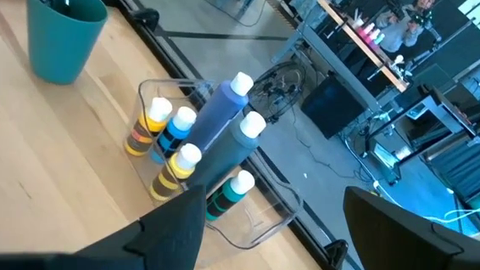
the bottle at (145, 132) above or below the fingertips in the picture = above
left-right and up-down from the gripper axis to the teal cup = left by 236 mm; up by 79 mm
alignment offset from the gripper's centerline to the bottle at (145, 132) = left by 155 mm; down by 52 mm
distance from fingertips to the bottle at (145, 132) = 307 mm
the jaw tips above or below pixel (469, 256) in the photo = above
